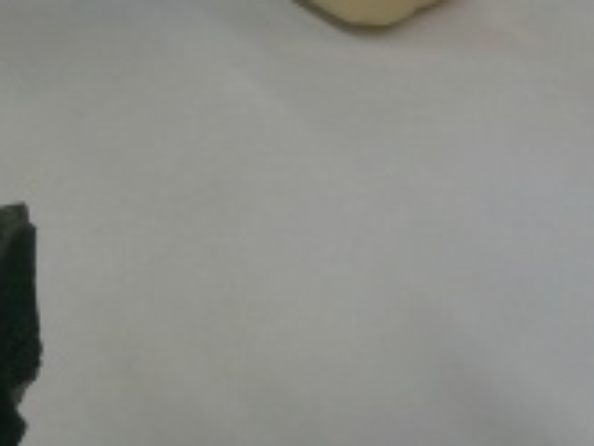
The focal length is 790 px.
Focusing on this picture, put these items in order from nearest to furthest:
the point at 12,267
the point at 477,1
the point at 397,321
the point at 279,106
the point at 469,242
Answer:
the point at 12,267 → the point at 397,321 → the point at 469,242 → the point at 279,106 → the point at 477,1

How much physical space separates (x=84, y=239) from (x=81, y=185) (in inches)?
0.86

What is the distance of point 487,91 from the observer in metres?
0.29

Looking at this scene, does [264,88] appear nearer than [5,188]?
No

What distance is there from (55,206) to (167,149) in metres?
0.04

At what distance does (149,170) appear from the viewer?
9.86 inches

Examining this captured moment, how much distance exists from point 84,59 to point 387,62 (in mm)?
113

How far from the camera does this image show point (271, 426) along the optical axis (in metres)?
0.20

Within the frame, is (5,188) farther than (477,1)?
No

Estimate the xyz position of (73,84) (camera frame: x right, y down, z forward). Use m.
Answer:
(-0.079, -0.049, 0.274)

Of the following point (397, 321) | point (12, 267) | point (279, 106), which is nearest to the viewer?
point (12, 267)

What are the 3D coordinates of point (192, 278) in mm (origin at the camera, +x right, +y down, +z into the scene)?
(-30, 16, 224)

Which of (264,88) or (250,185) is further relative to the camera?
(264,88)

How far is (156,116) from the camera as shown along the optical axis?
0.27 metres

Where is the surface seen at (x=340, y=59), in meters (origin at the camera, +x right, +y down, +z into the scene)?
(0.016, -0.062, 0.296)

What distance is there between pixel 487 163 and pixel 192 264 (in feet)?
0.35

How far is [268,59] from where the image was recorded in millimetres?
292

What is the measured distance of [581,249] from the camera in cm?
24.3

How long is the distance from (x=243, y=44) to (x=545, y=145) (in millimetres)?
117

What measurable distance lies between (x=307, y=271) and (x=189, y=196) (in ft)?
0.15

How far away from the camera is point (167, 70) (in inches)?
11.15

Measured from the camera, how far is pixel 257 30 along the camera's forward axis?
0.998ft

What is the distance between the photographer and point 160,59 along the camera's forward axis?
0.29 m
